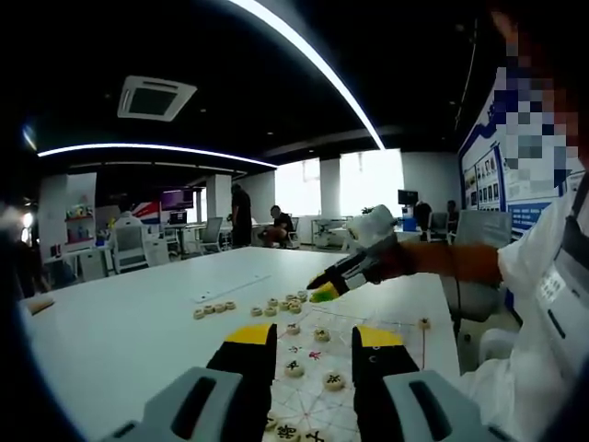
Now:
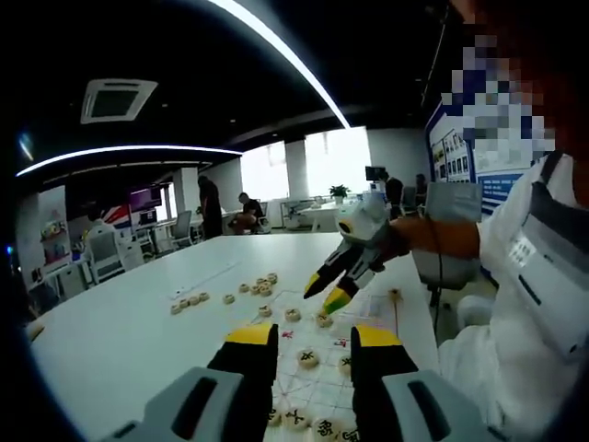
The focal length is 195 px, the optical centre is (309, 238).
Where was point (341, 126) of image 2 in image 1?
[376, 147]
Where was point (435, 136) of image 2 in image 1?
[468, 162]
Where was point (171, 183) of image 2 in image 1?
[204, 188]
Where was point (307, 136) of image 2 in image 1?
[343, 155]
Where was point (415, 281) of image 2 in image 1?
[443, 311]
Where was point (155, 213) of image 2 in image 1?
[185, 214]
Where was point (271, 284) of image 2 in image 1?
[301, 302]
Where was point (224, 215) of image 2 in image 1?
[254, 225]
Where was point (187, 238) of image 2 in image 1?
[215, 244]
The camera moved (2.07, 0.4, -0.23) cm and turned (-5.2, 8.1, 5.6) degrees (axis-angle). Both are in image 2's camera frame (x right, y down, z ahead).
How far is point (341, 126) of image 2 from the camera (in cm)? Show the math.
Same point in image 1: (376, 147)
Lens distortion: too large to triangulate
Estimated depth: about 421.6 cm
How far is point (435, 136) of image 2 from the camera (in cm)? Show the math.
Same point in image 1: (468, 162)
Lens distortion: too large to triangulate
Estimated depth: about 291.9 cm
